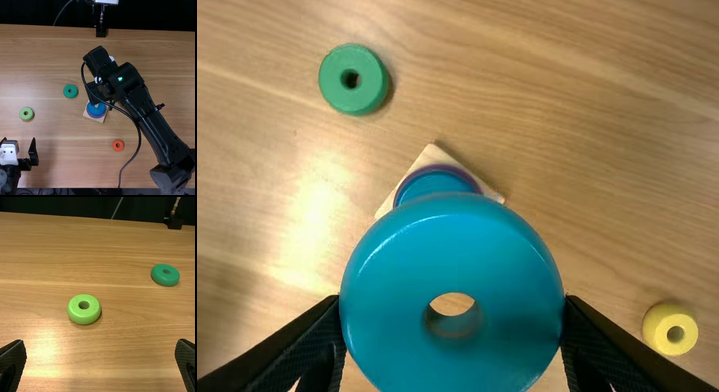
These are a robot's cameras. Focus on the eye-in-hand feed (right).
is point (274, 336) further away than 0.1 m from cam nope
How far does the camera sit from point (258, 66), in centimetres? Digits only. 27.9
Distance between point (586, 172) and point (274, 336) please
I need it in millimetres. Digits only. 288
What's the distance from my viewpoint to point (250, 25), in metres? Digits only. 0.274
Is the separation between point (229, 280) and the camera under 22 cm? nope
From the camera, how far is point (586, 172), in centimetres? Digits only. 29.7
